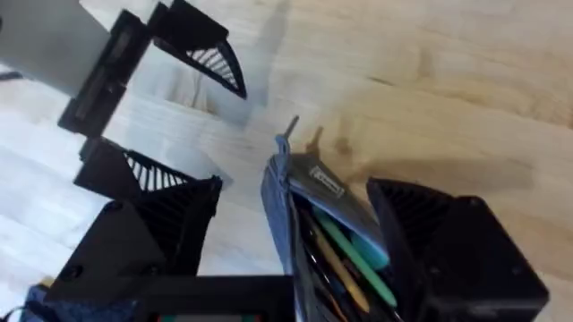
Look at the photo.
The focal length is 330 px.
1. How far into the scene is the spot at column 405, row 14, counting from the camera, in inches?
Approximately 14.2 inches.
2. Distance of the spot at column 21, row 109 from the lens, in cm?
Approximately 47.9 centimeters.
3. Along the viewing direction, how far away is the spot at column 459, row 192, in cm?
Approximately 33.5 centimeters.
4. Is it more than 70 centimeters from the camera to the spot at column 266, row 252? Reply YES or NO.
NO.
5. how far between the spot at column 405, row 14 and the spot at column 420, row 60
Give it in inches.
Approximately 2.2 inches.
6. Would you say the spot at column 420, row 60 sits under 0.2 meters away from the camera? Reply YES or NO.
NO.
